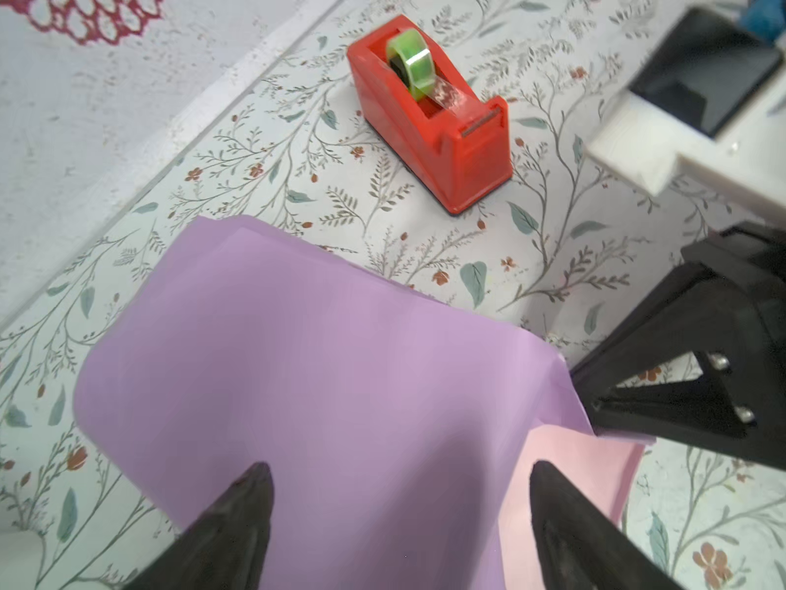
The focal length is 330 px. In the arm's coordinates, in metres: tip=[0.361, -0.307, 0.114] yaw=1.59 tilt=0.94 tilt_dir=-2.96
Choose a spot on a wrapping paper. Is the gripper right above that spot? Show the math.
Wrapping paper: pixel (319, 358)
Spot straight below the gripper: (429, 474)
Gap right in the image: about -0.050 m
Gap up in the image: about 0.044 m
Image right, in the arm's axes = (cos(yaw), sin(yaw)) = (cos(1.59), sin(1.59)) = (-0.019, 1.000)
Image up, in the arm's axes = (-sin(yaw), cos(yaw)) = (-1.000, -0.019)
Move = gap right * image right + gap up * image up = -0.050 * (-0.019, 1.000) + 0.044 * (-1.000, -0.019) = (-0.043, -0.051) m
Goal = tip + move = (0.361, -0.307) + (-0.043, -0.051) = (0.318, -0.358) m
Length of the move = sqrt((-0.043)^2 + (-0.051)^2) = 0.067 m
Lined up (within 0.02 m)? 0.067 >= 0.02, so no
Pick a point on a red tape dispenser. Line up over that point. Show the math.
Red tape dispenser: pixel (471, 159)
Spot straight below the gripper: (429, 474)
Gap right in the image: about 0.027 m
Gap up in the image: about 0.174 m
Image right, in the arm's axes = (cos(yaw), sin(yaw)) = (cos(1.59), sin(1.59)) = (-0.019, 1.000)
Image up, in the arm's axes = (-sin(yaw), cos(yaw)) = (-1.000, -0.019)
Move = gap right * image right + gap up * image up = 0.027 * (-0.019, 1.000) + 0.174 * (-1.000, -0.019) = (-0.175, 0.024) m
Goal = tip + move = (0.361, -0.307) + (-0.175, 0.024) = (0.186, -0.283) m
Length of the move = sqrt((-0.175)^2 + 0.024^2) = 0.177 m
Lined up already (within 0.02 m)? 0.177 >= 0.02, so no
